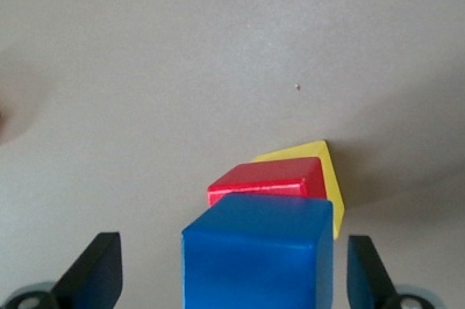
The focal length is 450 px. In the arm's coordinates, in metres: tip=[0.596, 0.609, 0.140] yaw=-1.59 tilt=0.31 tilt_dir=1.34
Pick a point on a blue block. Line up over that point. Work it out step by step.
Blue block: at (258, 250)
Going straight down, the gripper lands at: (238, 252)
Gap right in the picture ≈ 0.011 m
Gap up in the picture ≈ 0.005 m
Picture right, in the arm's axes = (cos(yaw), sin(yaw)) = (cos(-1.59), sin(-1.59)) = (-0.019, -1.000)
Picture up, in the arm's axes = (-sin(yaw), cos(yaw)) = (1.000, -0.019)
Move = gap right × picture right + gap up × picture up = 0.011 × (-0.019, -1.000) + 0.005 × (1.000, -0.019) = (0.005, -0.011) m
Goal = tip + move = (0.596, 0.609) + (0.005, -0.011) = (0.601, 0.598) m
Length of the move = √(0.005² + (-0.011)²) = 0.012 m
Lined up to begin with (within 0.02 m)? 0.012 < 0.02, so yes
